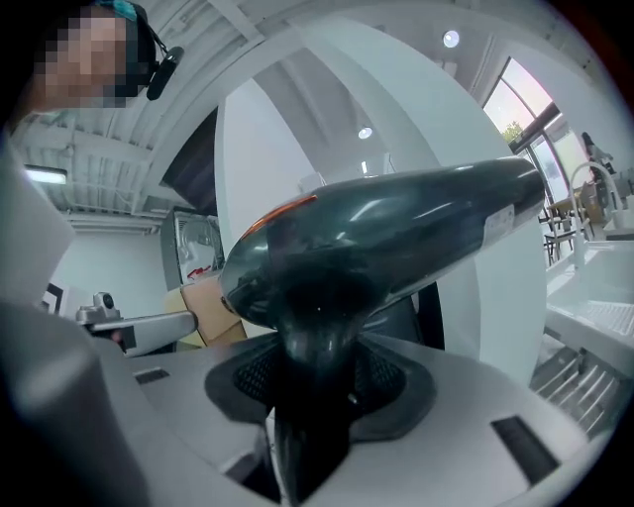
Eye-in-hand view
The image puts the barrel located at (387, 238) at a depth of 6.4 cm.
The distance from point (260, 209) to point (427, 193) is 104.5 cm.
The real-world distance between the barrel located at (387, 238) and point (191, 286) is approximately 75.7 cm.
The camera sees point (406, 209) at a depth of 6.3 cm.
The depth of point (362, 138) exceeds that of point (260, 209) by 256.5 cm.
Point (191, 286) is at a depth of 52.7 cm.
